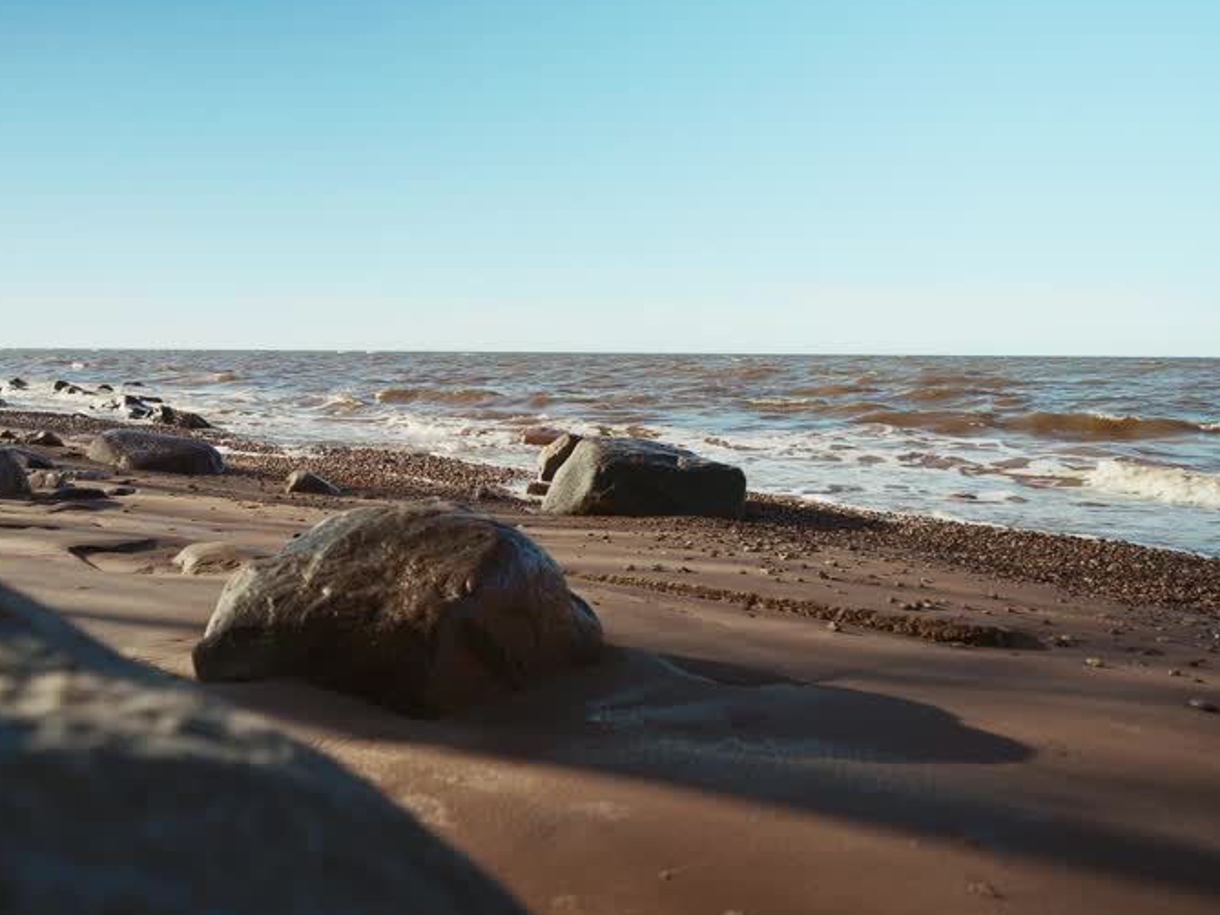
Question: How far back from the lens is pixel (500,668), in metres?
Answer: Roughly 2.86 metres

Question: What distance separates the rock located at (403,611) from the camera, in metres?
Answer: Roughly 2.80 metres

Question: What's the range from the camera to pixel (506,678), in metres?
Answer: Roughly 2.86 metres

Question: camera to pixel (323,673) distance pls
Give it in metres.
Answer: Roughly 2.83 metres

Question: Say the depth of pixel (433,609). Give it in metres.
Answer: Roughly 2.78 metres

